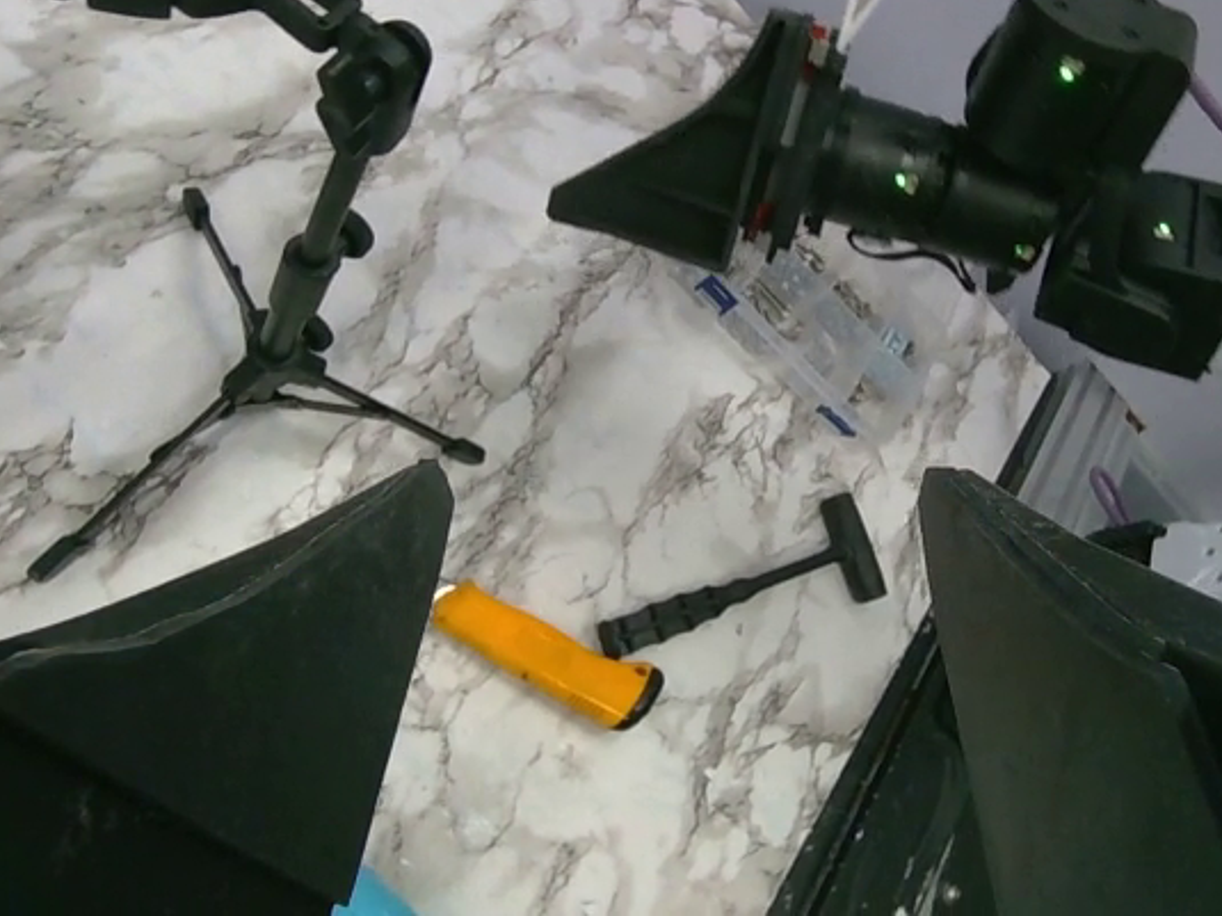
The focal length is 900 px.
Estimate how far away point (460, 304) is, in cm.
51.9
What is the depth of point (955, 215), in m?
0.371
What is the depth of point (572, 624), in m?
0.486
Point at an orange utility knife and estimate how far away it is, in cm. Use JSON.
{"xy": [597, 686], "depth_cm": 45.8}
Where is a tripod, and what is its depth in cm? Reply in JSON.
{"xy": [373, 76], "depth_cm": 22.9}
